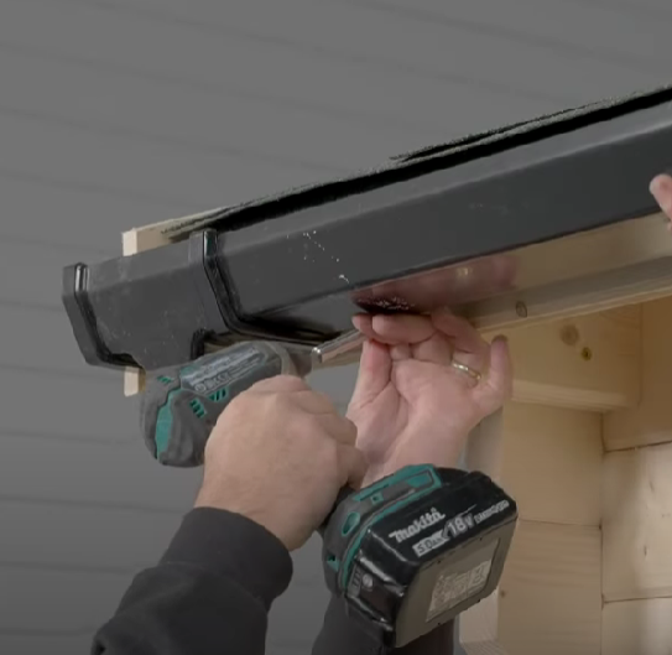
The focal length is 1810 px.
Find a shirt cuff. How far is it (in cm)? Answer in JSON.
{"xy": [233, 551], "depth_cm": 111.1}
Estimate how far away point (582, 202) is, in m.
1.000
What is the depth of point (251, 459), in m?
1.136
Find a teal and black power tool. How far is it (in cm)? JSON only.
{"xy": [368, 528], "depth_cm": 106.5}
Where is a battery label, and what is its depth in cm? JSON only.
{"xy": [447, 528], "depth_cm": 107.4}
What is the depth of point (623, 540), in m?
1.468
